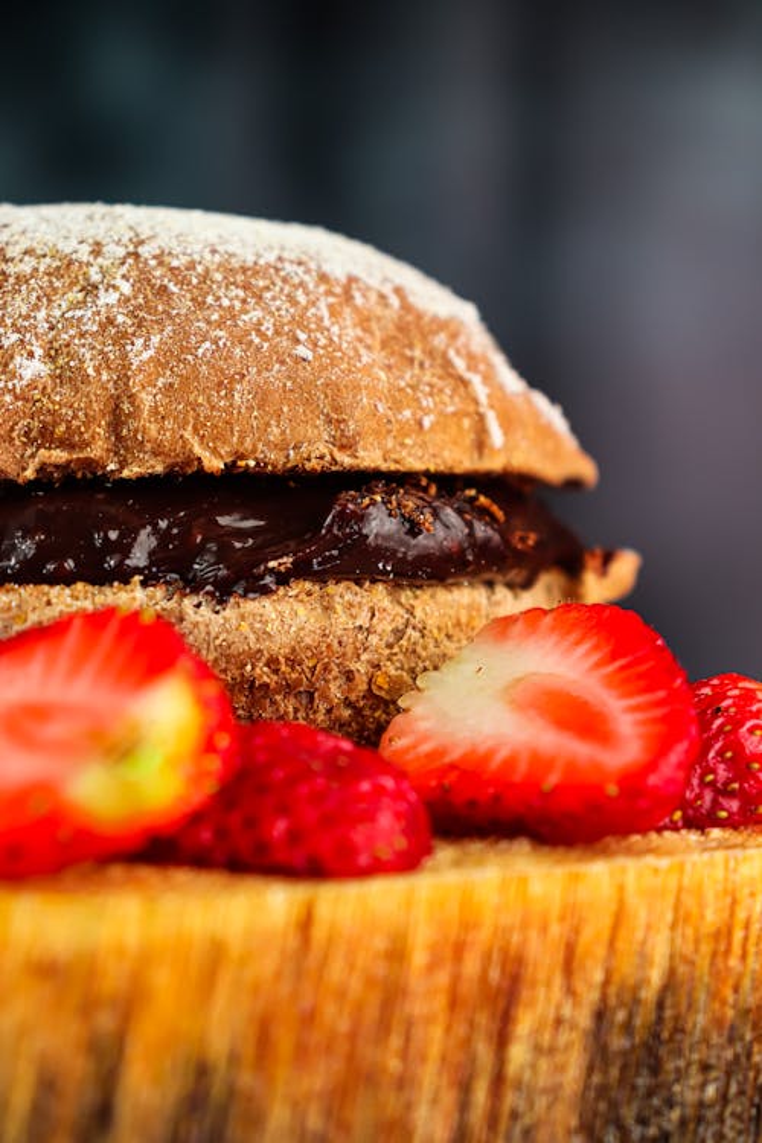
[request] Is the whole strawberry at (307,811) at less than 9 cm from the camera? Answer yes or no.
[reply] no
